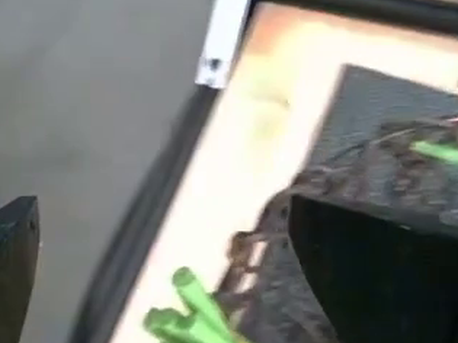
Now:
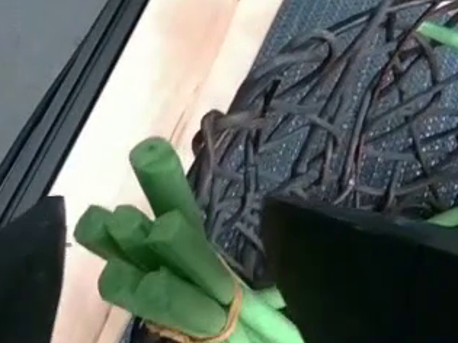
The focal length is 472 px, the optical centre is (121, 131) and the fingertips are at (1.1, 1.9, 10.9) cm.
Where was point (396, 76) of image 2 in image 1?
[412, 181]
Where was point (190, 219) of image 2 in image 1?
[209, 318]
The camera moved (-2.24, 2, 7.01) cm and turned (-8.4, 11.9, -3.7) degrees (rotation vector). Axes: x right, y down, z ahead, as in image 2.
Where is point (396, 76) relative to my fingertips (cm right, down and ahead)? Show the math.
Same point in image 1: (412, 181)
Lens distortion: small
Without the rotation = (412, 181) rotated by (8.4, -11.9, 3.7) degrees = (288, 124)
Parallax in x = 288 - 396 = -108 px
Pixels from centre = 288 - 121 = 167 px
Depth = (focal length * move right - pixels from centre * move ahead) / parallax = (472 * (-2.24) - 167 * 7.01) / (-108) = (-1057.28 - 1170.67) / (-108) = -2227.95 / (-108) = 20.6 cm
Right of the camera = (x - centre x) * depth / focal length = (396 - 121) * 20.6 / 472 = 12.0 cm
Down from the camera = (y - centre y) * depth / focal length = (76 - 131) * 20.6 / 472 = -2.4 cm
From the fingertips = (right, down, depth) - fingertips = (12.0, -2.4, 20.6) - (1.1, 1.9, 10.9) = (10.9, -4.3, 9.7) cm
Between the fingers? no
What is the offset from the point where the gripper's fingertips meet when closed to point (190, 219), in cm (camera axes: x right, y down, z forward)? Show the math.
Same point in image 1: (209, 318)
Lens distortion: small
Without the rotation = (209, 318) rotated by (8.4, -11.9, 3.7) degrees = (99, 242)
Parallax in x = 99 - 190 = -91 px
Pixels from centre = 99 - 121 = -22 px
Depth = (focal length * move right - pixels from centre * move ahead) / parallax = (472 * (-2.24) - (-22) * 7.01) / (-91) = (-1057.28 - (-154.22)) / (-91) = -903.06 / (-91) = 9.9 cm
Right of the camera = (x - centre x) * depth / focal length = (190 - 121) * 9.9 / 472 = 1.4 cm
Down from the camera = (y - centre y) * depth / focal length = (219 - 131) * 9.9 / 472 = 1.8 cm
From the fingertips = (right, down, depth) - fingertips = (1.4, 1.8, 9.9) - (1.1, 1.9, 10.9) = (0.3, -0.1, -1.0) cm
Between the fingers? yes
